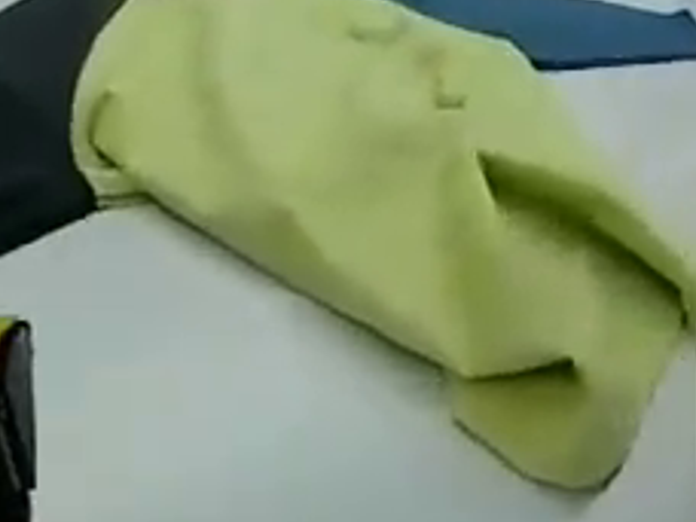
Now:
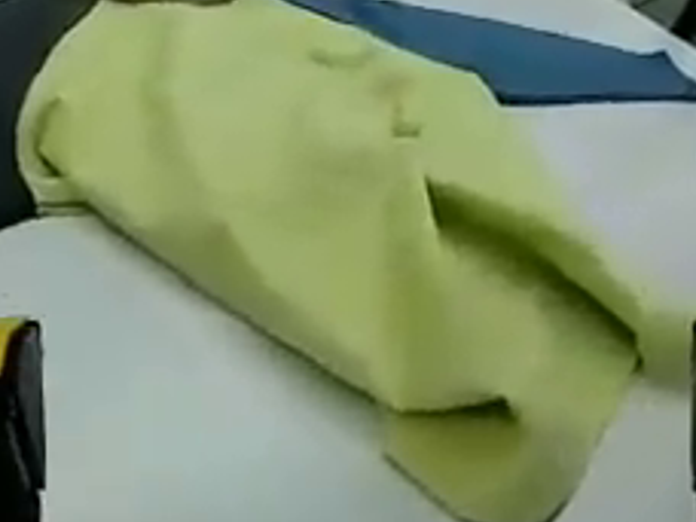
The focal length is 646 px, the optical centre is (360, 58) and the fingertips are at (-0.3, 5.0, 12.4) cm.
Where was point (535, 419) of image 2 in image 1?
[596, 378]
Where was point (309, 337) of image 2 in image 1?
[376, 312]
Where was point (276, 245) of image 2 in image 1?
[336, 224]
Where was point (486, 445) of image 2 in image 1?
[553, 404]
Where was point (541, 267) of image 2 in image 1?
[589, 230]
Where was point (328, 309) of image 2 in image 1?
[390, 283]
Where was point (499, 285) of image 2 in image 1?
[551, 250]
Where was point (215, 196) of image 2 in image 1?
[272, 180]
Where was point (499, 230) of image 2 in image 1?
[546, 196]
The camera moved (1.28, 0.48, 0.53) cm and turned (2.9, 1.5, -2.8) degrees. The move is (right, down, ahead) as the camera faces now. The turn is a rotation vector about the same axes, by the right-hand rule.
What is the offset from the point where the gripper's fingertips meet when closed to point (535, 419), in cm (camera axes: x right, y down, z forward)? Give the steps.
Same point in image 1: (596, 378)
Lens distortion: too large to triangulate
Depth by eye ≈ 17.1 cm
Right of the camera ≈ 5.4 cm
Down from the camera ≈ 11.1 cm
From the fingertips = (right, down, depth) - fingertips = (5.4, 11.1, 17.1) - (-0.3, 5.0, 12.4) = (5.7, 6.1, 4.7) cm
Between the fingers? no
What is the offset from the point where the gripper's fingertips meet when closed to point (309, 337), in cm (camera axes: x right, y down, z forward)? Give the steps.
Same point in image 1: (376, 312)
Lens distortion: too large to triangulate
Depth by eye ≈ 20.6 cm
Right of the camera ≈ -1.7 cm
Down from the camera ≈ 9.6 cm
From the fingertips = (right, down, depth) - fingertips = (-1.7, 9.6, 20.6) - (-0.3, 5.0, 12.4) = (-1.4, 4.6, 8.2) cm
Between the fingers? no
